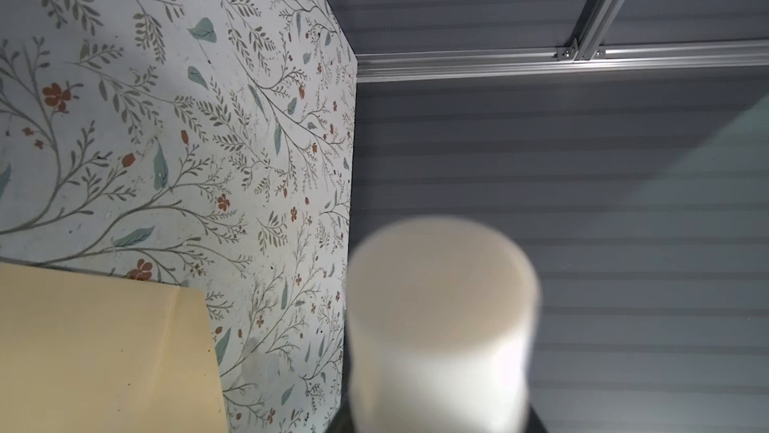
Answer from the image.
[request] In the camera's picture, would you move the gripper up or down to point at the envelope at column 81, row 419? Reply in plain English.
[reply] I'd say down.
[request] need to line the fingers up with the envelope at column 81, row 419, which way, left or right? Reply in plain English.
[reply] Hmm, left.
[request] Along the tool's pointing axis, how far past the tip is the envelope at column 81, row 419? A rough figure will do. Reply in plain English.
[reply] Approx. 62 mm.
